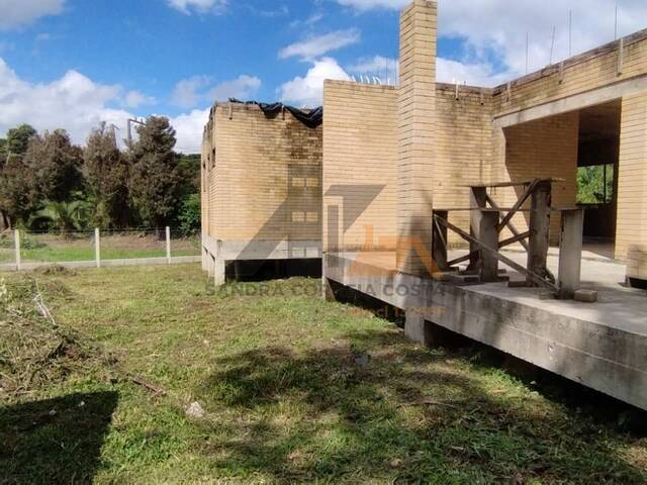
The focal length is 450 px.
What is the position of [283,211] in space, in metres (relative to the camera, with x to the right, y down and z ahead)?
(-0.92, -0.71, 10.38)

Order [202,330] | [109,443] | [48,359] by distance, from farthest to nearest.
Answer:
[202,330], [48,359], [109,443]

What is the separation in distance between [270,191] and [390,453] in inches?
319

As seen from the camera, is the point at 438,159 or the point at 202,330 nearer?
the point at 202,330

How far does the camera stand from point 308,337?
570cm

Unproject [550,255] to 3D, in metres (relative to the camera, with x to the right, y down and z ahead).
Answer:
(3.62, 0.20, 7.17)

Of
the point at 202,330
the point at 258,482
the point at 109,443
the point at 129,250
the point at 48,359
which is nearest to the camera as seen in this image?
the point at 258,482

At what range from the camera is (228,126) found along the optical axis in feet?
32.8

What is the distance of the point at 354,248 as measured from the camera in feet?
26.6

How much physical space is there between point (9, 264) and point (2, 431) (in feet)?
41.8

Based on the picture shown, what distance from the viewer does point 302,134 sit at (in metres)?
10.5

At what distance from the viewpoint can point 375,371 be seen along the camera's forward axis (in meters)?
4.38

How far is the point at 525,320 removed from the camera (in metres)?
3.34

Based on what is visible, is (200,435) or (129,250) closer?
(200,435)

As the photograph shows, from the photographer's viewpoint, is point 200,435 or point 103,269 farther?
point 103,269

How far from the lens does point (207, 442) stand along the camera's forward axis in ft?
10.3

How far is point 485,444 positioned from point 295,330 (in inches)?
138

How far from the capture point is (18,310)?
5.79 meters

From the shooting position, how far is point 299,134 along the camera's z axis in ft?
34.5

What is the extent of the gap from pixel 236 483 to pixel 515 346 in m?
2.23

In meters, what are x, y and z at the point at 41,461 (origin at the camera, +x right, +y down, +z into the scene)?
(-1.81, 1.41, 2.90)

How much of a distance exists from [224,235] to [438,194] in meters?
4.71

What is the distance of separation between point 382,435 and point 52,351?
3503mm
